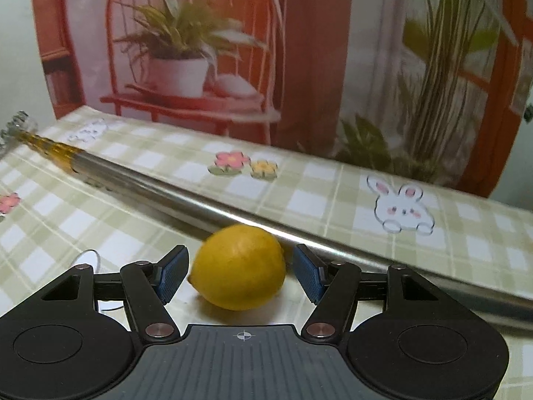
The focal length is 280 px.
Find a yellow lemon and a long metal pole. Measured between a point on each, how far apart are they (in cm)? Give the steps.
Yellow lemon: pixel (239, 269), depth: about 15.0 cm
Long metal pole: pixel (187, 199), depth: about 23.2 cm
Gap in the image plane: about 5.7 cm
Depth gap = 23.2 - 15.0 = 8.2 cm
Distance = sqrt(gap in the image plane^2 + depth gap^2) = sqrt(5.7^2 + 8.2^2) = 10.0 cm
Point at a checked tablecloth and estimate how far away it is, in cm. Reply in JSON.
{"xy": [327, 193], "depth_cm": 27.5}
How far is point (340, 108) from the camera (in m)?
0.467
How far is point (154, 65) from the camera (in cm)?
53.5
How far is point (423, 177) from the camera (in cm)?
46.4
